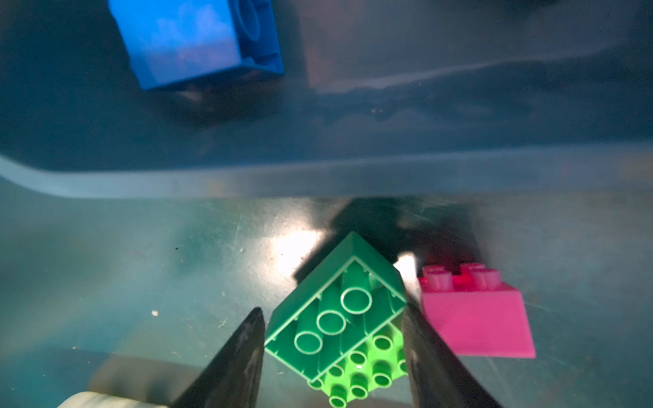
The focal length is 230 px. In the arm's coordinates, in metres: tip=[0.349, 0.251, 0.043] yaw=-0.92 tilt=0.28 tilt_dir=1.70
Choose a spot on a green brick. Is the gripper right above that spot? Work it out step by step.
Green brick: pixel (348, 299)
Spot straight below the gripper: (326, 316)
Error right in the picture ~ 0.008 m
Error up in the picture ~ 0.008 m
Picture right, in the arm's axes = (cos(yaw), sin(yaw)) = (cos(-0.92), sin(-0.92)) = (0.606, -0.796)
Picture up, in the arm's axes = (-sin(yaw), cos(yaw)) = (0.796, 0.606)
Move = error right * picture right + error up * picture up = 0.008 * (0.606, -0.796) + 0.008 * (0.796, 0.606) = (0.011, -0.002) m
Target = tip + move = (0.349, 0.251) + (0.011, -0.002) = (0.360, 0.249) m
Length of the move = sqrt(0.011**2 + (-0.002)**2) = 0.011 m
Lined up (within 0.02 m)? 0.011 < 0.02, so yes
